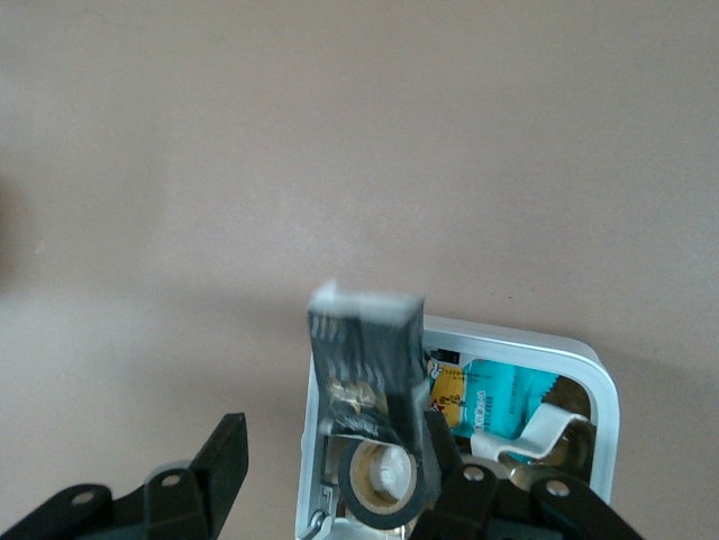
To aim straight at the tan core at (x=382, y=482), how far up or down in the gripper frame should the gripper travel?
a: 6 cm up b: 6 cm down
b: 6 cm down
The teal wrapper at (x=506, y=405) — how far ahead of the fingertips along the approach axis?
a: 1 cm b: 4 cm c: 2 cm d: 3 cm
b: 4 cm
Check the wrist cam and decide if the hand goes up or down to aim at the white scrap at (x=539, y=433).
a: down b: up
a: down
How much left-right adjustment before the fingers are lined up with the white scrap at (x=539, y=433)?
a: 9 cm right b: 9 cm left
a: 9 cm right
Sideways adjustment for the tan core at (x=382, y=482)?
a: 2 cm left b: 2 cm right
b: 2 cm right
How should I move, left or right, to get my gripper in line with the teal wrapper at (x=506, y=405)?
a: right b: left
a: right
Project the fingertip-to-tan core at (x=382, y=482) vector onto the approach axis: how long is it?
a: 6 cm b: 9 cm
a: 6 cm
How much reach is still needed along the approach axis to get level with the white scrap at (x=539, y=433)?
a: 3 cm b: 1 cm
a: 3 cm
